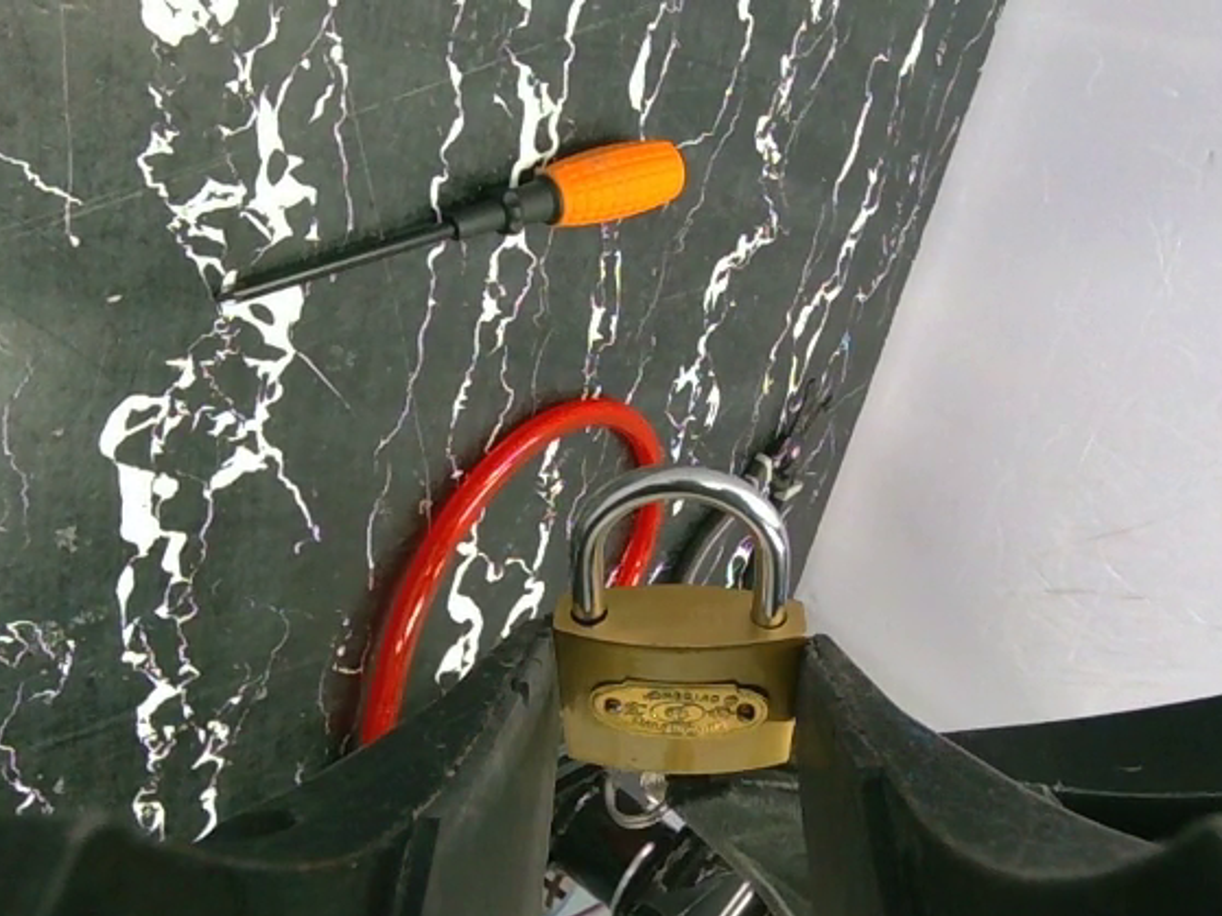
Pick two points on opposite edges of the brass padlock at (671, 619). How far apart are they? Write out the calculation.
Real size ≈ 3.6 cm
Endpoints: (554, 619), (805, 619)
Size in pixels = 805 - 554 = 251 px
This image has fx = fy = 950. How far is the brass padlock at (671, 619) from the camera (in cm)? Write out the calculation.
Depth = focal length × real size / size in pixels = 950 × 3.6 / 251 = 13.6 cm
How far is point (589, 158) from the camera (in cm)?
34.6
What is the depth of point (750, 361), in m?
0.540
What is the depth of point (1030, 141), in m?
0.638
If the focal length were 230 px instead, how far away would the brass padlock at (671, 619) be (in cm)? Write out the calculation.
Depth = focal length × real size / size in pixels = 230 × 3.6 / 251 = 3.3 cm
